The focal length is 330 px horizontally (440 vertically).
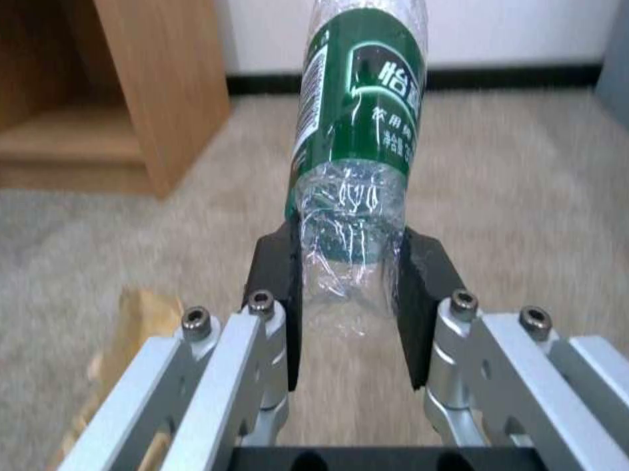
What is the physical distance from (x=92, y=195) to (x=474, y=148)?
0.713 meters

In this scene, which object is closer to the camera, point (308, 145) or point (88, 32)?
point (308, 145)

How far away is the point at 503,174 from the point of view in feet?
1.752

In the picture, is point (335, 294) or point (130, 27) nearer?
point (335, 294)

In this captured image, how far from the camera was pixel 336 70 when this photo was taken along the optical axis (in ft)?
0.405

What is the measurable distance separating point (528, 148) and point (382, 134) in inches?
23.37

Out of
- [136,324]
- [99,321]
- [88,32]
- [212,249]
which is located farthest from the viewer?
[88,32]

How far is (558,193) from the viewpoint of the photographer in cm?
48.6

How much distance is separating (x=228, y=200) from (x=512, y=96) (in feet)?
2.105

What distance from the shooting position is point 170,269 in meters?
0.457

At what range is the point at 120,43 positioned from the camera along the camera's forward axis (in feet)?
1.563

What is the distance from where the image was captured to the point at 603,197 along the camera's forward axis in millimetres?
470

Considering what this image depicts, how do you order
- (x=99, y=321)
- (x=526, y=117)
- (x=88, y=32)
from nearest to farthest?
(x=99, y=321) → (x=526, y=117) → (x=88, y=32)

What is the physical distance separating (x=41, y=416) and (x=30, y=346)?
0.094 metres

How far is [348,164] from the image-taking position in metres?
0.113

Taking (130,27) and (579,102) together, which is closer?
(130,27)

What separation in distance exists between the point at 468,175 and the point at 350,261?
19.85 inches

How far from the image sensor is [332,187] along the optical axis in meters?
0.113

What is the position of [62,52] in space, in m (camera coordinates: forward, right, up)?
(0.764, -0.594, 0.326)

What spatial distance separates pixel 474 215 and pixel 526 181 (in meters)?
0.120

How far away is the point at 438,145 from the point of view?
2.021 feet

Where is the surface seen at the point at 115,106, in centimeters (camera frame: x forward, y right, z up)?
(70.0, -43.0, 21.0)

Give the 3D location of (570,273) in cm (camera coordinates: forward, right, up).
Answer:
(38.6, 30.7, -3.4)
